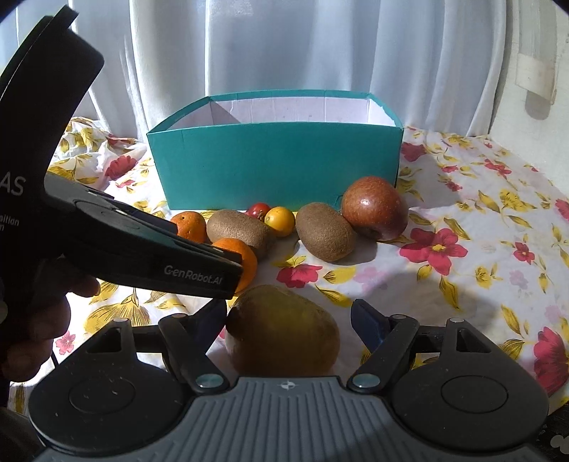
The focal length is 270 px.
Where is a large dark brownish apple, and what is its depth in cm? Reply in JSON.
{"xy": [374, 209], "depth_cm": 22.8}
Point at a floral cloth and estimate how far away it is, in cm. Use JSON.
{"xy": [480, 252], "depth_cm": 24.4}
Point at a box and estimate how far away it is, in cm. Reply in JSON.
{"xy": [289, 148], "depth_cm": 25.5}
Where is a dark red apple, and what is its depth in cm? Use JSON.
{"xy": [258, 210], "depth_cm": 27.9}
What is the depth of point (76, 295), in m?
0.219
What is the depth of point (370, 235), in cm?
25.2
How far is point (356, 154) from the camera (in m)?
0.252
